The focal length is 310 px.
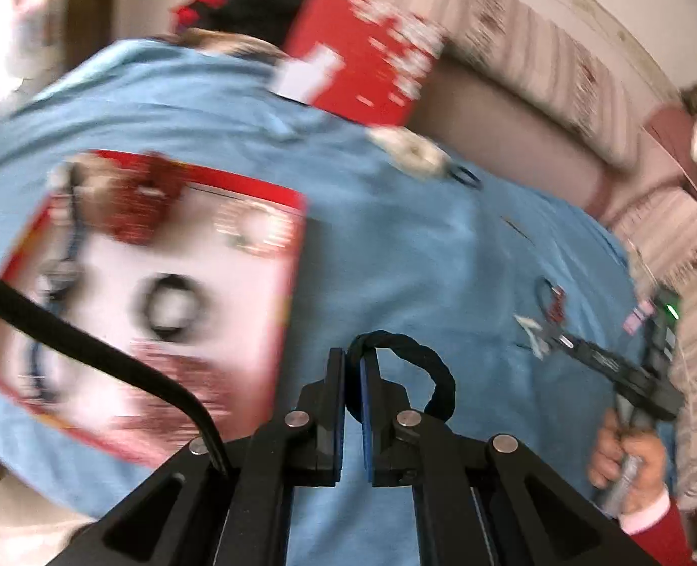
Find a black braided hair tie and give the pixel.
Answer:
(431, 368)

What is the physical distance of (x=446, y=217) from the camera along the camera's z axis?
0.396 metres

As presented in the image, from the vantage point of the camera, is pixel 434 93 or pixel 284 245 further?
pixel 434 93

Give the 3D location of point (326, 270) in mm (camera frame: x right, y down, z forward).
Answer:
(-20, -11, 288)

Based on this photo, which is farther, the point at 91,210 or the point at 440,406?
the point at 91,210

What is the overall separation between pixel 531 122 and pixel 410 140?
0.342 metres

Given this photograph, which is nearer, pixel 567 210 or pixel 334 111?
pixel 334 111

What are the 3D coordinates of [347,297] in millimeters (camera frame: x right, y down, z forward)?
(-1, 13, 278)

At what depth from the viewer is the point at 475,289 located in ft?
1.114

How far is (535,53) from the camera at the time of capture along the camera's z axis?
41.3 centimetres

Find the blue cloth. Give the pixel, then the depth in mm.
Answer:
(406, 253), 336 mm

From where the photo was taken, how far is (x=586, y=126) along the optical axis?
1.478 ft

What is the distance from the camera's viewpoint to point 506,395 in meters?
0.270

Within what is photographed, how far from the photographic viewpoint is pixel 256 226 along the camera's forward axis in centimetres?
28.6

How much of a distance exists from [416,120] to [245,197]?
0.430 meters

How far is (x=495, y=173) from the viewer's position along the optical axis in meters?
0.606

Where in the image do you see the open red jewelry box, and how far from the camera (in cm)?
(155, 283), 21.6 cm

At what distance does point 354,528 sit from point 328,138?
0.472 metres

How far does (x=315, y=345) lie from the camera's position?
241 mm

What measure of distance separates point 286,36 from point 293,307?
63.1 centimetres
